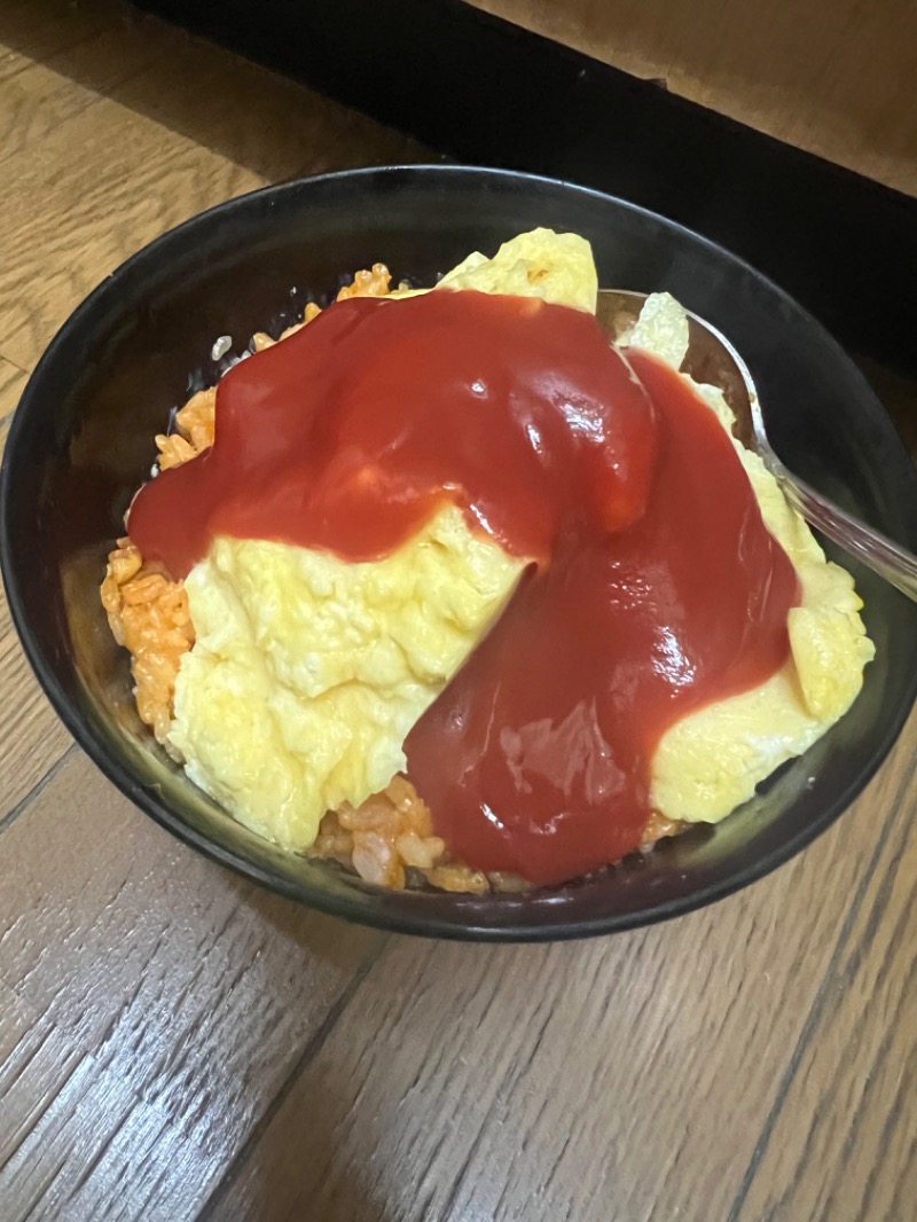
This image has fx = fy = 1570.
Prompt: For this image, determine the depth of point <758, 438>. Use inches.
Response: Looking through the camera, point <758, 438> is about 13.2in away.

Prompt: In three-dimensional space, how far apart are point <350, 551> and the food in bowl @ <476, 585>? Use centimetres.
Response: The segment joining point <350, 551> and the food in bowl @ <476, 585> has a length of 2.4cm.

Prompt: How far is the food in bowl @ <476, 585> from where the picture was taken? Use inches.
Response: Measured from the camera, the food in bowl @ <476, 585> is 11.0in away.

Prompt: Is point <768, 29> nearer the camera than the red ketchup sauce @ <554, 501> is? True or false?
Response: false

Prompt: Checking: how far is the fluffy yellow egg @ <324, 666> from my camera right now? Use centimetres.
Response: The fluffy yellow egg @ <324, 666> is at a depth of 28.7cm.

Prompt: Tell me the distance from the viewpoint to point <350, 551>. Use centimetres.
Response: In camera coordinates, point <350, 551> has a depth of 28.5cm.

